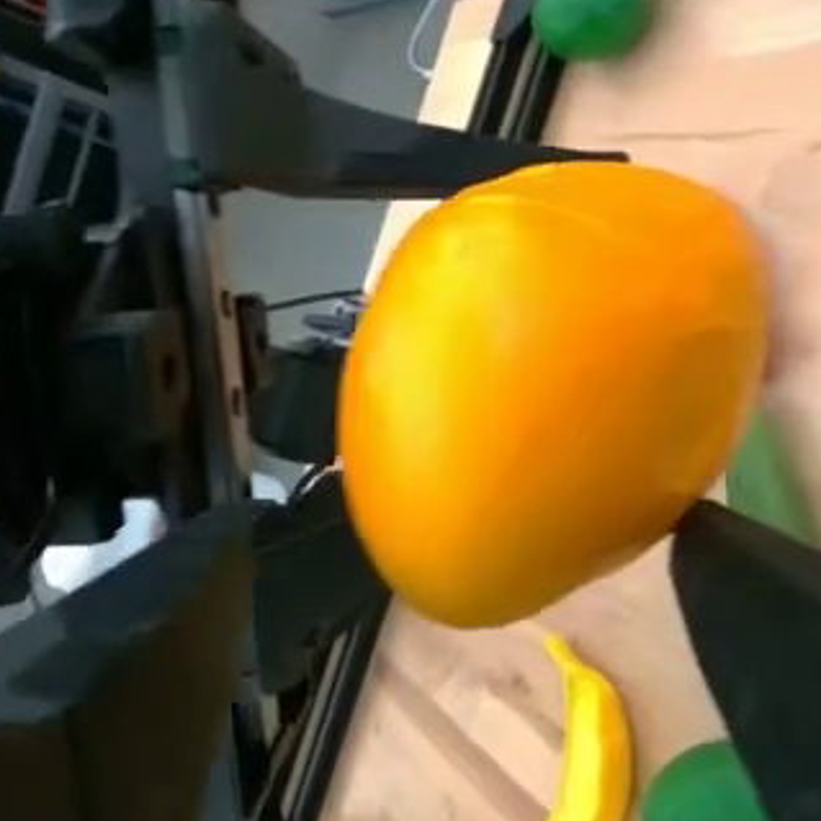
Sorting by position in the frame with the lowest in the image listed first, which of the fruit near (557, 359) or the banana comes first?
the banana

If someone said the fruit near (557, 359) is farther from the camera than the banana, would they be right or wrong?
wrong

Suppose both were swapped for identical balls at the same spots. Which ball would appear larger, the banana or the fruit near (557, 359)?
the fruit

